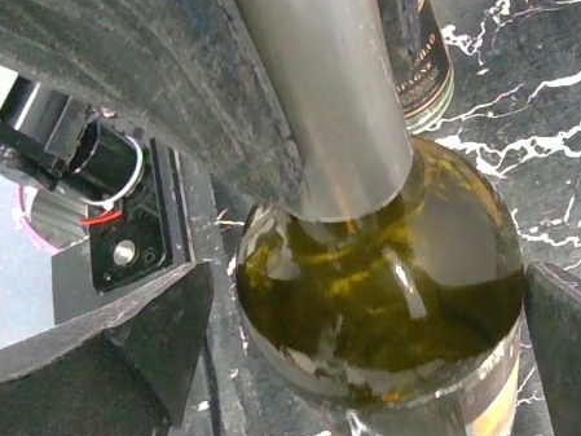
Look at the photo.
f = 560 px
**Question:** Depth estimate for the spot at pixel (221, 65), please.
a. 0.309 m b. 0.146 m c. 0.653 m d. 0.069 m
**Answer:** d

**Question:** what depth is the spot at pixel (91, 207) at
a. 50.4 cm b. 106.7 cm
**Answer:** a

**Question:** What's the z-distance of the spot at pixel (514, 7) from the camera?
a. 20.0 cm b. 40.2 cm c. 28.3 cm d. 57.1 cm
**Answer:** b

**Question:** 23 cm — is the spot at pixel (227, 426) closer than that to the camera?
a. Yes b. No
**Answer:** b

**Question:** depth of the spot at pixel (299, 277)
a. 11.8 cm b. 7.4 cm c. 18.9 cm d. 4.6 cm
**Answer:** a

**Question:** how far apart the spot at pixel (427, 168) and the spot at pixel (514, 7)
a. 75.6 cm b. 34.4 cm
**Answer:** b

